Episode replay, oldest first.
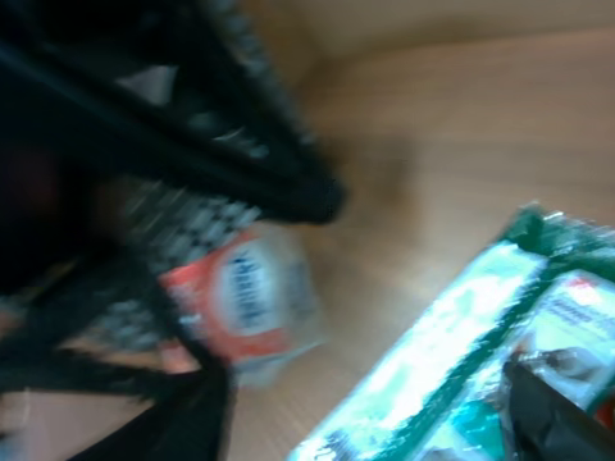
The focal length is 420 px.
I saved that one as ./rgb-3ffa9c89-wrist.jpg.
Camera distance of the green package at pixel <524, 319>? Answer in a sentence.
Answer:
Judging by eye, the green package at pixel <524, 319> is 11.1 inches from the camera.
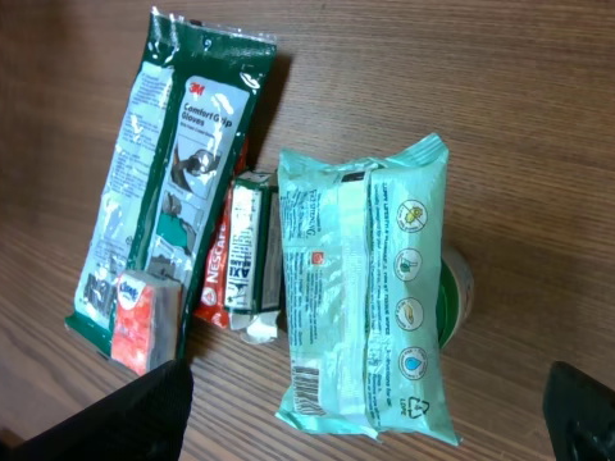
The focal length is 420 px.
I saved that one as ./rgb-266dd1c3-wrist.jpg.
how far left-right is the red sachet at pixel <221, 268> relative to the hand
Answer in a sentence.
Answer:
The TCP must translate sideways to align with the red sachet at pixel <221, 268>, by 4.4 inches left.
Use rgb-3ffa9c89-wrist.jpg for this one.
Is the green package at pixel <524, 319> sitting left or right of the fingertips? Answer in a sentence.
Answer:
With respect to the fingers, the green package at pixel <524, 319> is located on the right.
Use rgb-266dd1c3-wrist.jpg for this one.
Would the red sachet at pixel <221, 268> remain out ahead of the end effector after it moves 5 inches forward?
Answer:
yes
